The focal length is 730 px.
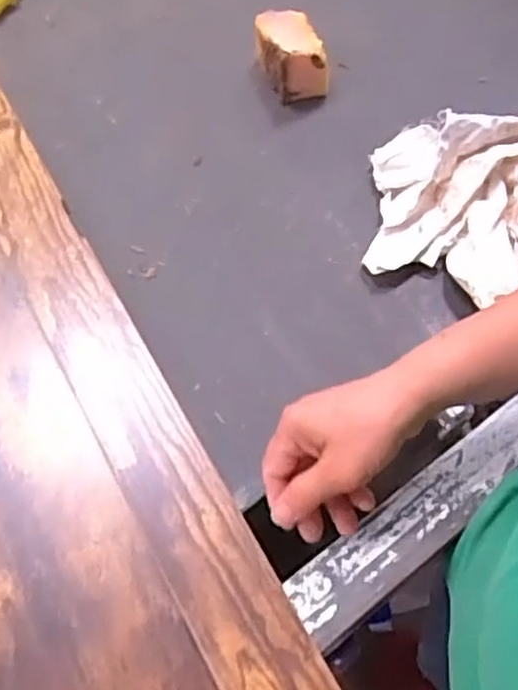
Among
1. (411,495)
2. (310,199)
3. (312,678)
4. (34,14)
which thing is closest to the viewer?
(312,678)

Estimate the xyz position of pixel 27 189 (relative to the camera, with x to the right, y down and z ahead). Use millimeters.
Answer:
(-193, -131, 612)

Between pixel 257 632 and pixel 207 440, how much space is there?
13.3 centimetres

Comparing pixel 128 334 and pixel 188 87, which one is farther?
pixel 188 87

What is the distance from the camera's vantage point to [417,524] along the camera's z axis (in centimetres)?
51.8

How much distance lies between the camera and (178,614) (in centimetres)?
48.5

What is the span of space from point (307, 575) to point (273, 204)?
0.296m

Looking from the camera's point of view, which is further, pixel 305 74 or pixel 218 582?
pixel 305 74

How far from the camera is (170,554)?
497 mm

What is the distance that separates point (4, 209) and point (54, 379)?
16.1cm

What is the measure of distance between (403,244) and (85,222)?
26.2 cm

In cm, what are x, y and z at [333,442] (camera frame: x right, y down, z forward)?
(4.6, 5.9, 45.5)

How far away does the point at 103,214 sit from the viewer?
0.609m

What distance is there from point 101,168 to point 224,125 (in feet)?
0.393

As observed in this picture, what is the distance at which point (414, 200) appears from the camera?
587 mm

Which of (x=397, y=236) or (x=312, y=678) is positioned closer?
(x=312, y=678)

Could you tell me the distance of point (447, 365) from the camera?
1.458 feet

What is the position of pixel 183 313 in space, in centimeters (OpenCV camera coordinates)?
(-5.9, -2.6, 58.0)

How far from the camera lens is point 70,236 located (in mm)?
595

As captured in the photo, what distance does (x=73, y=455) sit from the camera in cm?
52.7

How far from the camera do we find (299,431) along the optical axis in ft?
1.528

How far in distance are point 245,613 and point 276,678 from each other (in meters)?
0.041

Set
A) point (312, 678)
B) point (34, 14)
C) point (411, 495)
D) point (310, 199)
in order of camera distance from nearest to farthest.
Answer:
point (312, 678) < point (411, 495) < point (310, 199) < point (34, 14)
